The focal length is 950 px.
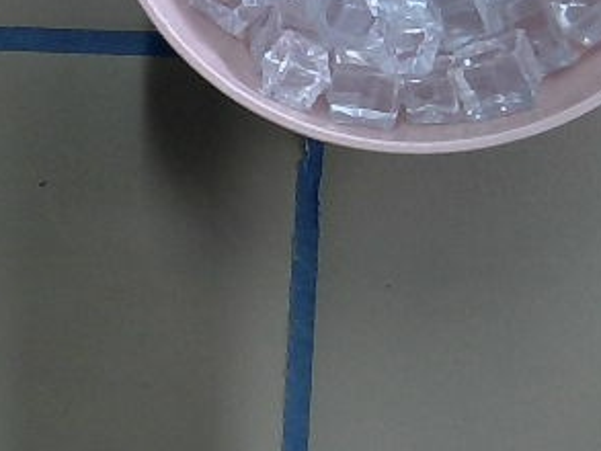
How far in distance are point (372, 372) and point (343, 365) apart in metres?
0.012

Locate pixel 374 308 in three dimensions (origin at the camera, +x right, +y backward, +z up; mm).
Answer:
(29, -388, -33)

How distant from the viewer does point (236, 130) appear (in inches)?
15.34

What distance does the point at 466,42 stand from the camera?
1.079 feet

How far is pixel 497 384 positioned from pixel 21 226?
204 millimetres

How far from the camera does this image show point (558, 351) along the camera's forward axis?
1.270ft

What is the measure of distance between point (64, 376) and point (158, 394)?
0.131ft

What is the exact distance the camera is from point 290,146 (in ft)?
1.277

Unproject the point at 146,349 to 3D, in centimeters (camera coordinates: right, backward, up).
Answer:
(-6.3, -38.9, -5.1)

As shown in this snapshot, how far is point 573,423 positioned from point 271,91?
180mm

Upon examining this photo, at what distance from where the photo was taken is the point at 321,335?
0.388m

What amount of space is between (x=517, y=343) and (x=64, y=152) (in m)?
0.199

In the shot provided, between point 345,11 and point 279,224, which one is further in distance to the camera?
point 279,224

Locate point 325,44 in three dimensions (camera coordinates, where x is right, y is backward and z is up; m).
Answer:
(0.009, -0.330, 0.064)

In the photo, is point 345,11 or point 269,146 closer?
point 345,11

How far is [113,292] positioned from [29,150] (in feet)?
0.227

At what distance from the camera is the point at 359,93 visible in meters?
0.332

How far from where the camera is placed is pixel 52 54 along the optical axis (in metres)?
0.390

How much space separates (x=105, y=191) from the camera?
0.390 m

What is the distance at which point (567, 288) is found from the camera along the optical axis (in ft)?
1.270

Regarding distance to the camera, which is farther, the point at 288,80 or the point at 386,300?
the point at 386,300
